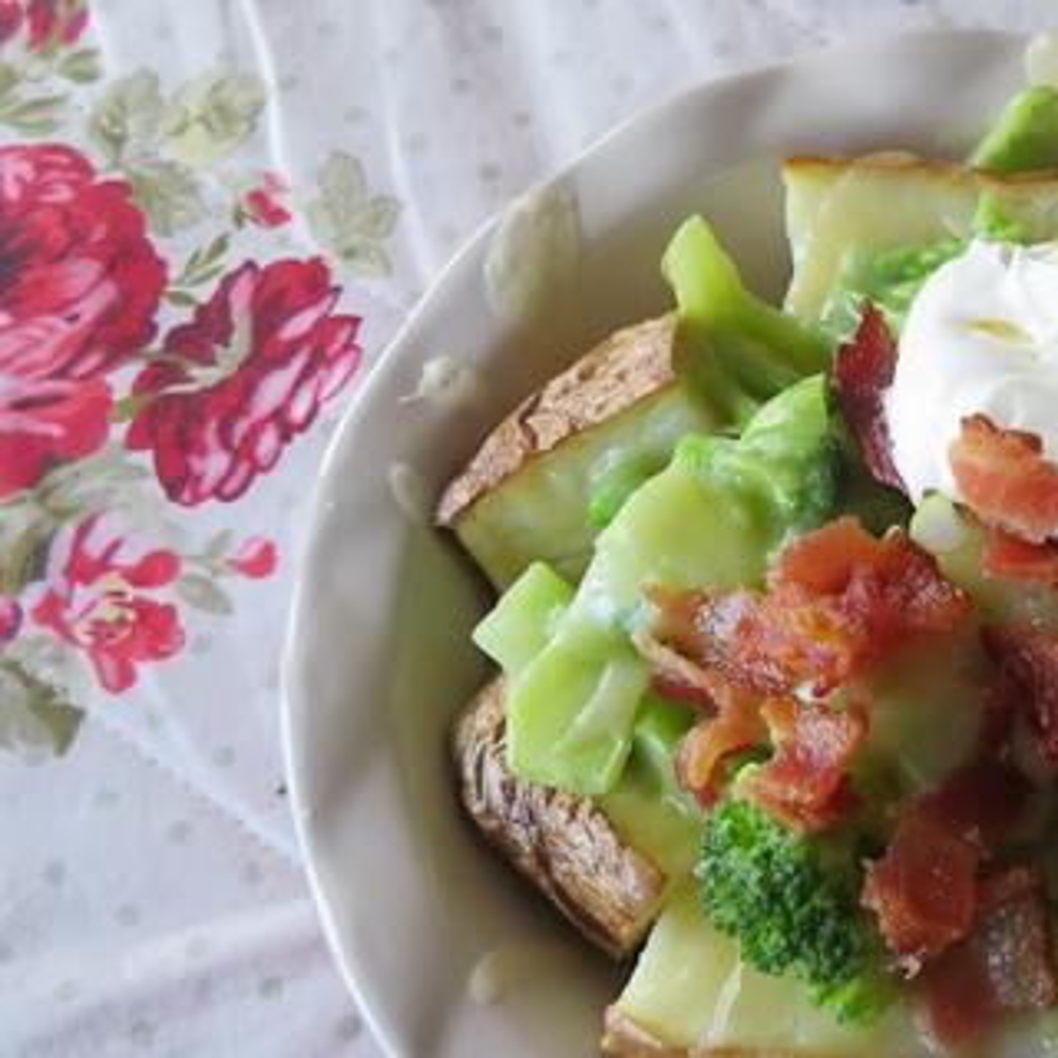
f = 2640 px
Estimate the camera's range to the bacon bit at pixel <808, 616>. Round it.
13 in

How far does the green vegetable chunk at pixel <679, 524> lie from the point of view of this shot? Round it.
14 in

